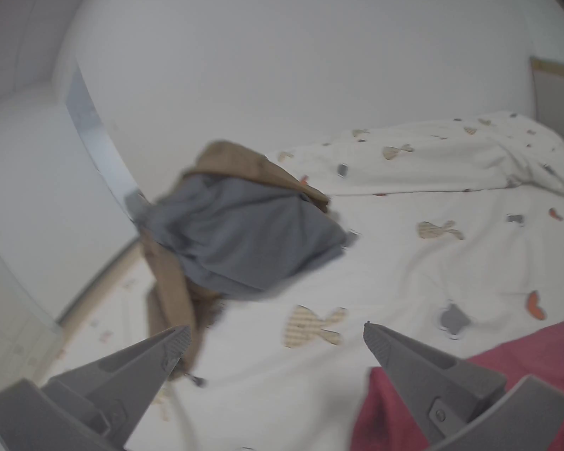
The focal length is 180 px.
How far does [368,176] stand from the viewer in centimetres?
45.7

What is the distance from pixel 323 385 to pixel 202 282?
0.657 ft

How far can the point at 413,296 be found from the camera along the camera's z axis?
19.3 cm

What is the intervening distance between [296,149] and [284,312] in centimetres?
65.6

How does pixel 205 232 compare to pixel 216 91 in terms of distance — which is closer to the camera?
pixel 205 232

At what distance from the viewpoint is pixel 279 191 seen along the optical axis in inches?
11.27

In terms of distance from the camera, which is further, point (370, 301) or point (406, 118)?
point (406, 118)

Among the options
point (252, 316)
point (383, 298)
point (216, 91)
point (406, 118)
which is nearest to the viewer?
point (383, 298)

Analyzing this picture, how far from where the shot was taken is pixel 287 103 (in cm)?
80.4

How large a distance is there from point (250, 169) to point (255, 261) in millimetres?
132

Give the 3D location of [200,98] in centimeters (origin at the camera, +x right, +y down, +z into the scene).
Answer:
(-45.8, -74.0, 87.9)

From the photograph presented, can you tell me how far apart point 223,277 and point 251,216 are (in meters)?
0.10

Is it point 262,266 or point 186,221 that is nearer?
point 186,221

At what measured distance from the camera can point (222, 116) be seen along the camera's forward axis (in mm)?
913

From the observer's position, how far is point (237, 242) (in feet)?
0.79

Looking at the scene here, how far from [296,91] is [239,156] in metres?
0.74

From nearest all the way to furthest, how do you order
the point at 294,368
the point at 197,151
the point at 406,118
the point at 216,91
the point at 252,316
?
the point at 294,368 < the point at 252,316 < the point at 406,118 < the point at 216,91 < the point at 197,151

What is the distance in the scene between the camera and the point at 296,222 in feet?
0.91

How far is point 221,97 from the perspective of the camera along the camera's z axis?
85.1 centimetres

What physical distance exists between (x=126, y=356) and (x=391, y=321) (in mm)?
239

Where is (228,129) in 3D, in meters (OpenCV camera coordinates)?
(-0.294, -0.548, 0.951)

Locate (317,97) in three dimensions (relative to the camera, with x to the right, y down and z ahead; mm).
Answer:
(168, -599, 753)

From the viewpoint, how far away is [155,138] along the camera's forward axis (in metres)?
1.11
